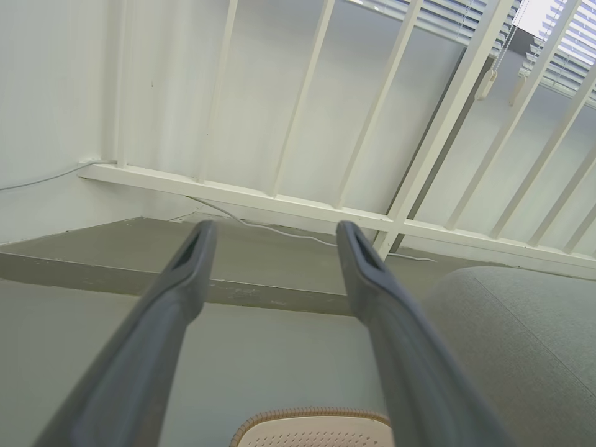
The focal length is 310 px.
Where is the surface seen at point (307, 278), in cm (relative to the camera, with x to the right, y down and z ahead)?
(2.5, 14.9, 83.8)

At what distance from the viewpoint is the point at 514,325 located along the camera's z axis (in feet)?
1.685

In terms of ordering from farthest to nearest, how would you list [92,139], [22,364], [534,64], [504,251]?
[504,251], [534,64], [92,139], [22,364]

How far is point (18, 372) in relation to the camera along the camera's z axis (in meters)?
0.453

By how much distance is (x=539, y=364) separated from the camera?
462mm

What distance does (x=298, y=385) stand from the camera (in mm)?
630

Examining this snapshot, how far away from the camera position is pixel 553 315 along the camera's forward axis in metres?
0.517

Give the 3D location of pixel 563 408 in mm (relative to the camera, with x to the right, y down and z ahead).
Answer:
(348, 243, 415)

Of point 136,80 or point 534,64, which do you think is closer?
point 136,80

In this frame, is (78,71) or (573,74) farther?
(573,74)

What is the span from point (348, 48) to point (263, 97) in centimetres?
28.3

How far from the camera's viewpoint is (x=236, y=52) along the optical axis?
0.809 meters

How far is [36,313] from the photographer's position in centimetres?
55.1

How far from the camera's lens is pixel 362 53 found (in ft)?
2.920

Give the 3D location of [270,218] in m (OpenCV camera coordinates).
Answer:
(-0.095, -0.019, 1.052)

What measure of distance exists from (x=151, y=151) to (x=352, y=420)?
747mm

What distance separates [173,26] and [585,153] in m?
1.293

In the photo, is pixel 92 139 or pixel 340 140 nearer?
pixel 92 139

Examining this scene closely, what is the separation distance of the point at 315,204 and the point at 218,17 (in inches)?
21.74

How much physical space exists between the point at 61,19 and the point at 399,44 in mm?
686

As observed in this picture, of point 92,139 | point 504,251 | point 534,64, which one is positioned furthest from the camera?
point 504,251

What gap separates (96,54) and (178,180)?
30.7 centimetres

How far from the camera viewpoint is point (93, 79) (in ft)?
1.834
